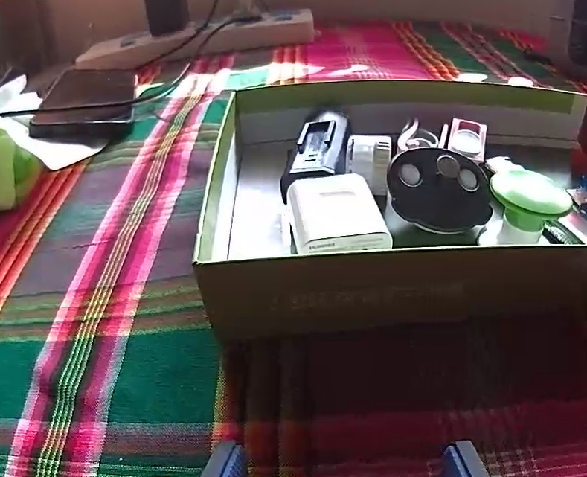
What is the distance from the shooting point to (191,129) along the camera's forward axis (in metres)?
0.281

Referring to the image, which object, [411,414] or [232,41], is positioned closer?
[411,414]

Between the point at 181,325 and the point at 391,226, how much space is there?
95 millimetres

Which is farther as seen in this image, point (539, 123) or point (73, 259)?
point (539, 123)

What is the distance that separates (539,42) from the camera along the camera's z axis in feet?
1.604

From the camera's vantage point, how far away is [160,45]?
43.9 centimetres

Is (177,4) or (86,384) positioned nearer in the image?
(86,384)

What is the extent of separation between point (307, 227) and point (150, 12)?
406 mm

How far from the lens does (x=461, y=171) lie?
0.626ft

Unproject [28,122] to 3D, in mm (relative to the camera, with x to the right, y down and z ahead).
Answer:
(-181, -88, 272)

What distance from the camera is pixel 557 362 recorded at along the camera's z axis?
13.4 centimetres

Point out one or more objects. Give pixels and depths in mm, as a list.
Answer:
- white charger (335, 215): 166 mm
- open grey-green cardboard box (478, 277): 133 mm
- black round disc (440, 182): 187 mm
- power strip (201, 36): 439 mm
- dark phone (88, 104): 303 mm

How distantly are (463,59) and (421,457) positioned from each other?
1.291 feet

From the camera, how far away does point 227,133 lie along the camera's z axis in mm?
211

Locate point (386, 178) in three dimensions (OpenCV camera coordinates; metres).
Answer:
(0.038, -0.026, 0.188)

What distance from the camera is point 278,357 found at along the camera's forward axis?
147mm

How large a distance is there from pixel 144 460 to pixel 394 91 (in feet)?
0.711

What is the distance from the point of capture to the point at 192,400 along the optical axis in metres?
0.137
